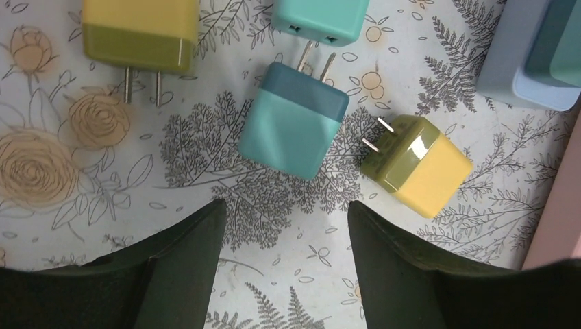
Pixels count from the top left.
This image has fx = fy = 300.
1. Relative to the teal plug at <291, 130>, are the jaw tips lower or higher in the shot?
In the shot, the jaw tips appear lower than the teal plug at <291, 130>.
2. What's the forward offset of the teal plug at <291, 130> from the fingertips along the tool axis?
1.7 cm in the pointing direction.
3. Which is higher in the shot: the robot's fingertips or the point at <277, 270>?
In the shot, the robot's fingertips appear higher than the point at <277, 270>.
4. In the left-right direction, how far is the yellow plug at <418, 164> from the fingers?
Looks like 6.6 cm right.
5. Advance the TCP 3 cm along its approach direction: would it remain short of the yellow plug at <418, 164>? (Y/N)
N
